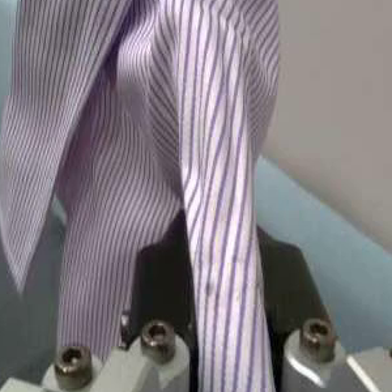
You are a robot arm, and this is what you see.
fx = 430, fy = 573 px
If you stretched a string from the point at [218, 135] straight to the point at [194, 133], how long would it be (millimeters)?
7 millimeters.
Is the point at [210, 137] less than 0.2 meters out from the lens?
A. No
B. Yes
B
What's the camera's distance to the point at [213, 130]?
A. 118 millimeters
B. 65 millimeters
A
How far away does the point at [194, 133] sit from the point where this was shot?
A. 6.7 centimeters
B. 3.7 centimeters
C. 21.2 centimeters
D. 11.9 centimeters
D
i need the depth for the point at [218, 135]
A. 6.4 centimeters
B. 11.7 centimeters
B
